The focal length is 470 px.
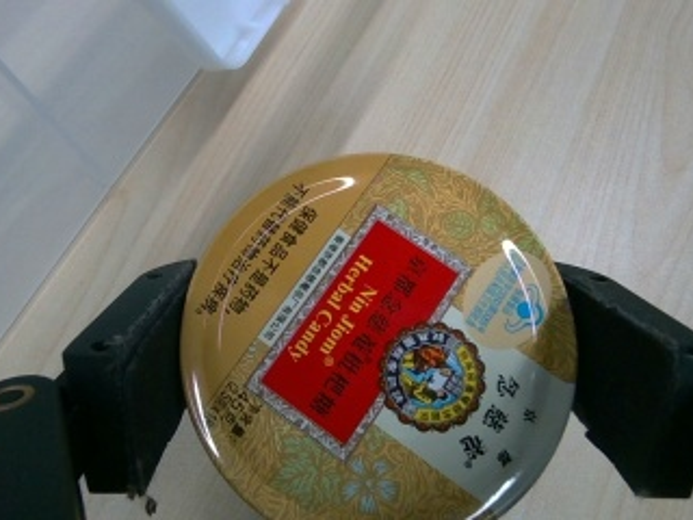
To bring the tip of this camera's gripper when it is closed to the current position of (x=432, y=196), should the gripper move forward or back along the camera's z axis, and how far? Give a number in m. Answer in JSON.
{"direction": "back", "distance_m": 0.032}

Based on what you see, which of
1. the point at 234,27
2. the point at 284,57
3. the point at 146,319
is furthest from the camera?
the point at 284,57

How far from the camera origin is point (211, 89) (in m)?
0.170

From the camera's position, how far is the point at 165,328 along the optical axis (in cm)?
7.7

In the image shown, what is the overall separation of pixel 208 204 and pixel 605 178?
141mm

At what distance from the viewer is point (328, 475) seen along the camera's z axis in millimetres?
72

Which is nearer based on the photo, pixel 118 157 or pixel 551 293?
pixel 551 293

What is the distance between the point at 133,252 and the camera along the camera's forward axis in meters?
0.151

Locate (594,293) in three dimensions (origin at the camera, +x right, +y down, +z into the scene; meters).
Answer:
(0.044, 0.006, 0.084)

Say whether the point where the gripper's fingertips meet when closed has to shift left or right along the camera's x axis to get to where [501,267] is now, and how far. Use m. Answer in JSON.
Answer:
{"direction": "right", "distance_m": 0.021}

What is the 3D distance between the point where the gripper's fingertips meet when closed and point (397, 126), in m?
0.081

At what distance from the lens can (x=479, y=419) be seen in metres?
0.075

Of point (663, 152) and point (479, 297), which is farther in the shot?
point (663, 152)

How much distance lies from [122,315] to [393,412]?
0.046 m

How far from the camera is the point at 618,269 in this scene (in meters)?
0.163

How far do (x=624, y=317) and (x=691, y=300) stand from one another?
0.364 feet

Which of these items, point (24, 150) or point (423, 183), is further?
point (24, 150)

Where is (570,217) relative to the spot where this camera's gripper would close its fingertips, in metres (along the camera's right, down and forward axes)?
(0.073, -0.022, 0.053)

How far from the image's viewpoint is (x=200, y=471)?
13.5 centimetres

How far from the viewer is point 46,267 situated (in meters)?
0.147

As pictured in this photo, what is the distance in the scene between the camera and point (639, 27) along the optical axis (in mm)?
192

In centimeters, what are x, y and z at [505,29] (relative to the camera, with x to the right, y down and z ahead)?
(6.3, -9.1, 18.7)

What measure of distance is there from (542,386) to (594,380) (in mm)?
13

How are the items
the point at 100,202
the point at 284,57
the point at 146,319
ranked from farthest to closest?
the point at 284,57 → the point at 100,202 → the point at 146,319

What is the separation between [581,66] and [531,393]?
0.516ft

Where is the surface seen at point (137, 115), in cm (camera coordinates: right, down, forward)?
(-7.5, -5.2, 16.5)
